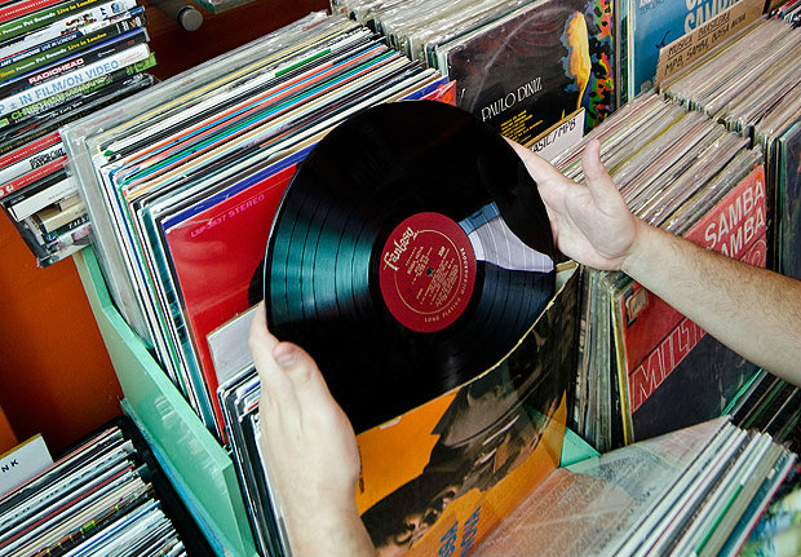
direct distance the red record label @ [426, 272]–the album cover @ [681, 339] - 36.5 centimetres
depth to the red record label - 90.4 centimetres
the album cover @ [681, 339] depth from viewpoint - 113.0 centimetres
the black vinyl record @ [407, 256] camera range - 88.9 centimetres
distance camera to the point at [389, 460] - 91.9 centimetres
